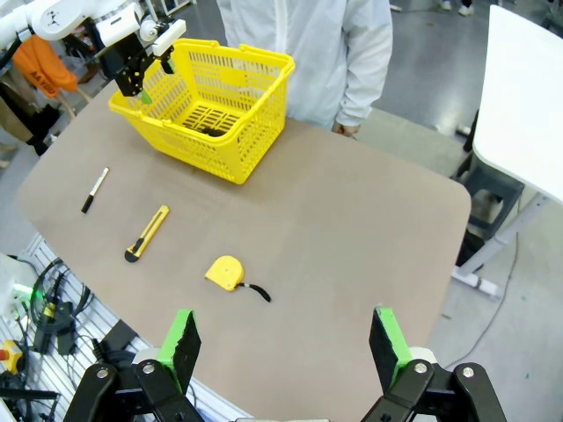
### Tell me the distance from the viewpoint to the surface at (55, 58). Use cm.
176.1 cm

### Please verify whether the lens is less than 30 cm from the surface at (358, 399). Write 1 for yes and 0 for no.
0

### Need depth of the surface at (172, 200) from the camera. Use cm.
68.3 cm

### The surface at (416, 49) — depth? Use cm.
225.7 cm

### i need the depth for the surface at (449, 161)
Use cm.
173.2 cm

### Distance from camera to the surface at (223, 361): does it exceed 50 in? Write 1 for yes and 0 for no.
0

